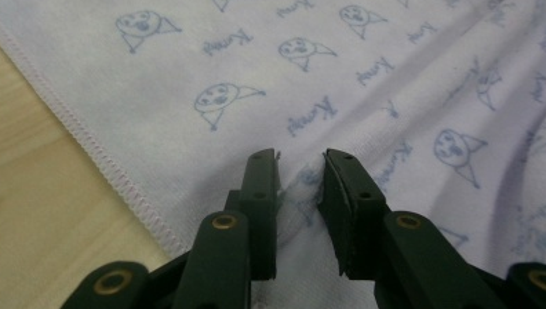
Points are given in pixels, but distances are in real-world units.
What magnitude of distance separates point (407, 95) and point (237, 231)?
0.412 feet

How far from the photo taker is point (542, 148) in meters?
0.154

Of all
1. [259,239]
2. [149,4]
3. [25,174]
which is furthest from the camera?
[149,4]

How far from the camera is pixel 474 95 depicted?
0.172 m

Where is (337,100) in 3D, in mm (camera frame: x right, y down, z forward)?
(30, -26, 142)

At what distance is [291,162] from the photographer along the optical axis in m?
0.109

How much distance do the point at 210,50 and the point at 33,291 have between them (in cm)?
11.4

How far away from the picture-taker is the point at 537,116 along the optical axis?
0.174 meters

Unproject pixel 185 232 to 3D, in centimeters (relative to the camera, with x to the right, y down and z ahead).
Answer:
(-2.7, 2.4, 9.1)

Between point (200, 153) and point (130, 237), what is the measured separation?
0.034 m

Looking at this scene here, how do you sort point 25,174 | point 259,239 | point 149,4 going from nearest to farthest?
point 259,239 < point 25,174 < point 149,4

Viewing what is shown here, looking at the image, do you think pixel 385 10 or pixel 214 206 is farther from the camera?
pixel 385 10

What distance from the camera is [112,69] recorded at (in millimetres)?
117

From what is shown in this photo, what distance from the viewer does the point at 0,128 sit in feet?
0.377

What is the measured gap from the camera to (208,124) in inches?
4.44

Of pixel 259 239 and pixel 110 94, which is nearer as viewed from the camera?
pixel 259 239

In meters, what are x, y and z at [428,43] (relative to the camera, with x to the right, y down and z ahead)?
(0.096, -0.069, 0.185)

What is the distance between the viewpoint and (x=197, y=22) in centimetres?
15.2

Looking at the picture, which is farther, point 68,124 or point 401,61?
point 401,61

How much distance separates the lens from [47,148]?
11.5 cm

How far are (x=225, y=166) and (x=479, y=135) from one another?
13.9cm

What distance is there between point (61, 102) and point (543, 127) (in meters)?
0.234

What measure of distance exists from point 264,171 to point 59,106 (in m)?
0.073
